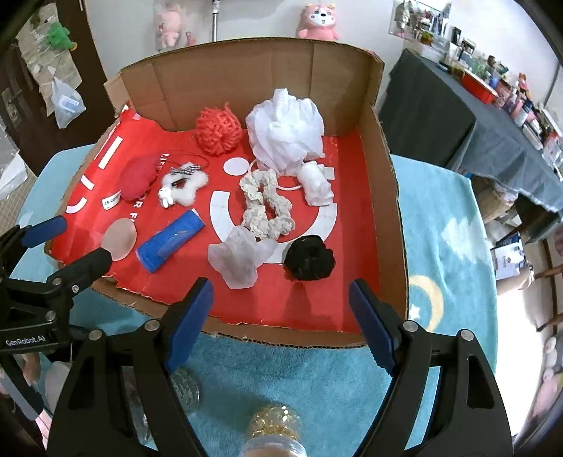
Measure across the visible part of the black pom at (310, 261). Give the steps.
Real size ~ 4.1 cm
Edge pixels: (294, 240), (323, 278)
Size in pixels = sqrt((323 - 294)**2 + (278 - 240)**2) = 48 px
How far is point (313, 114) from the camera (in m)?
0.22
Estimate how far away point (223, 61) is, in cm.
20.4
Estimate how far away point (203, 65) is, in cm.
20.8
